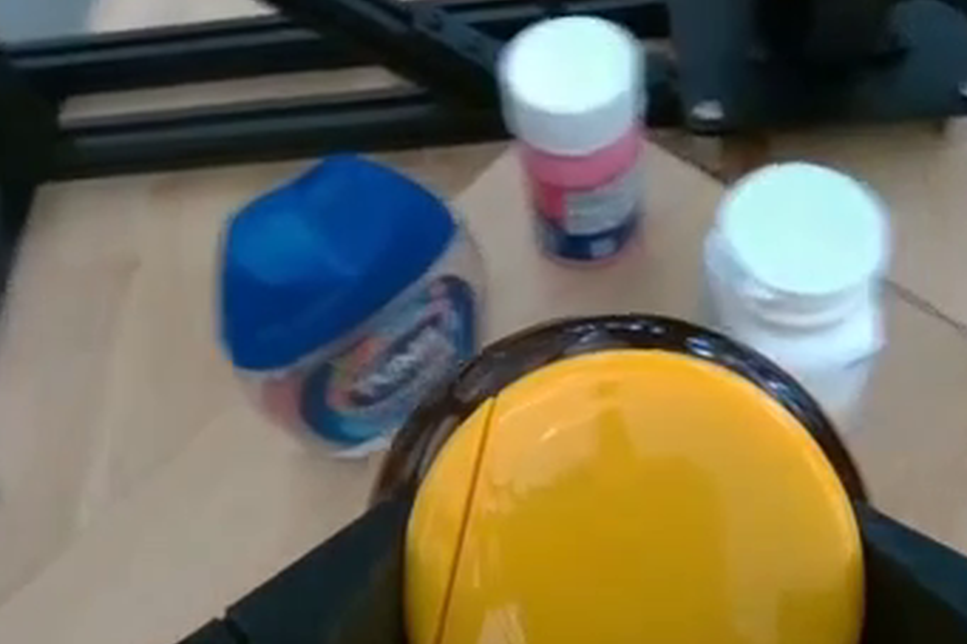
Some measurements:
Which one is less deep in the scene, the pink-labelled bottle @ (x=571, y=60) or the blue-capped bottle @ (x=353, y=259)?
blue-capped bottle
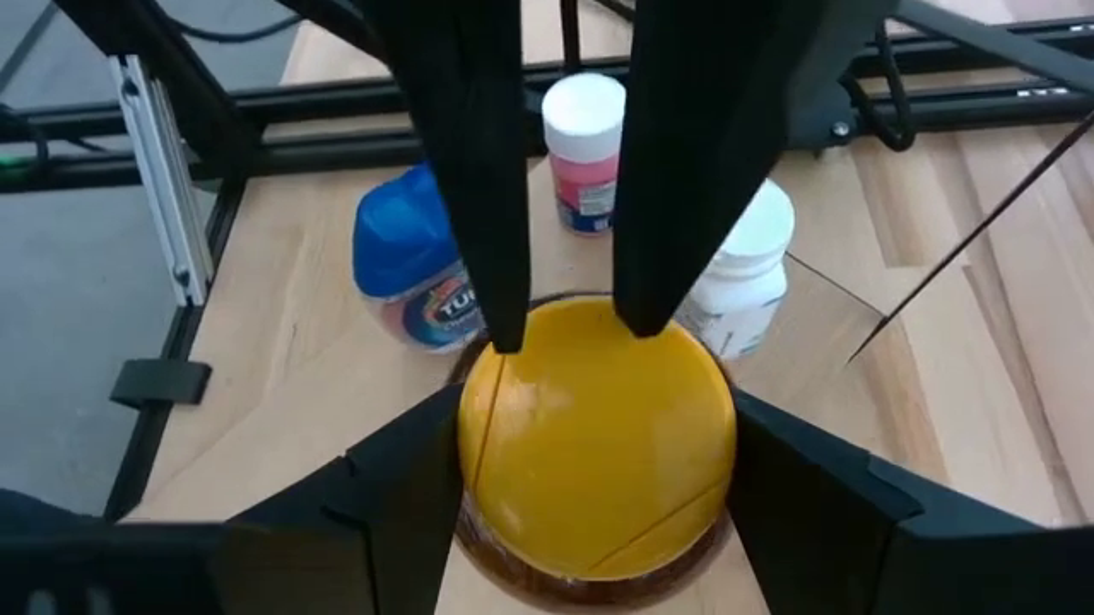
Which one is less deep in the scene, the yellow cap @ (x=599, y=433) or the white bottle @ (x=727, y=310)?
yellow cap
